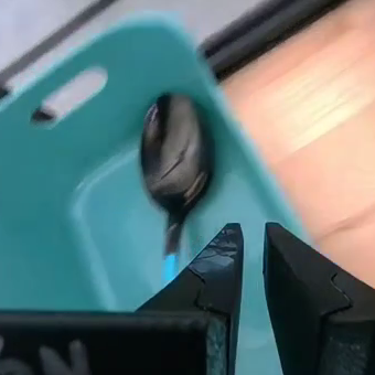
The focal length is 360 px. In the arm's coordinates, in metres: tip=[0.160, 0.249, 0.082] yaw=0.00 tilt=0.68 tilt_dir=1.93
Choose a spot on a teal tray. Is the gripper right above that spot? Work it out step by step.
Teal tray: at (28, 190)
Going straight down, the gripper lands at: (283, 262)
Gap right in the image ≈ -0.150 m
Gap up in the image ≈ 0.045 m
Image right, in the arm's axes = (cos(yaw), sin(yaw)) = (cos(0.00), sin(0.00)) = (1.000, 0.000)
Image up, in the arm's axes = (-sin(yaw), cos(yaw)) = (0.000, 1.000)
Move = gap right × image right + gap up × image up = -0.150 × (1.000, 0.000) + 0.045 × (0.000, 1.000) = (-0.150, 0.045) m
New position = tip + move = (0.160, 0.249) + (-0.150, 0.045) = (0.010, 0.294) m
Distance to move = √((-0.150)² + 0.045²) = 0.157 m
Lined up (within 0.02 m)? 0.157 ≥ 0.02, so no
